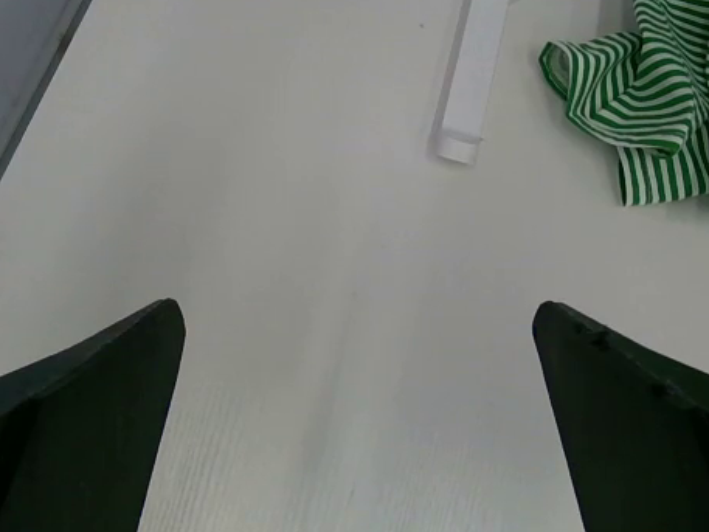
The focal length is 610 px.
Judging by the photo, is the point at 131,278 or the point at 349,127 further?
the point at 349,127

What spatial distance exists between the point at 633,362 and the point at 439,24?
422 millimetres

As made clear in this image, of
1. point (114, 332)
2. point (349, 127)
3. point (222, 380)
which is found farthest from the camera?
point (349, 127)

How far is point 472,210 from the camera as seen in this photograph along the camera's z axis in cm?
42.9

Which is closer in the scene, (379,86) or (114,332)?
(114,332)

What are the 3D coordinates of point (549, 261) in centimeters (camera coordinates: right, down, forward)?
(13.8, -0.3, 42.3)

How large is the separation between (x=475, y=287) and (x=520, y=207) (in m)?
0.071

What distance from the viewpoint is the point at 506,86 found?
459 mm

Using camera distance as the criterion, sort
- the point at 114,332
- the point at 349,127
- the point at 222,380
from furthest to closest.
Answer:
the point at 349,127
the point at 222,380
the point at 114,332

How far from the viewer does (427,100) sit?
0.451 meters

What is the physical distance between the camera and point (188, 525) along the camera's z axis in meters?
0.363

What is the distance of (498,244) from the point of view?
0.423 metres

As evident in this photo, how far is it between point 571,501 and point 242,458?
20.7 centimetres

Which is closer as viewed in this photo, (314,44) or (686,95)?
(686,95)

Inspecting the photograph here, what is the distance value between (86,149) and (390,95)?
8.69 inches

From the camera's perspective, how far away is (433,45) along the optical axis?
464 mm

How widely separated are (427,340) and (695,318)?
0.635ft

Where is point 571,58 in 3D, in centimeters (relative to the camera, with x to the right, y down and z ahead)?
(15.4, -14.7, 41.8)

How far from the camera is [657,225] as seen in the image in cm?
43.6

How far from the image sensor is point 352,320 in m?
0.402

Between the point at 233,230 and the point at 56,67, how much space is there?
0.610 ft

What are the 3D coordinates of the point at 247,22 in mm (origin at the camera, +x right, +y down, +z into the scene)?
(-82, -187, 458)

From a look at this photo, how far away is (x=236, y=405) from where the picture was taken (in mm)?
383
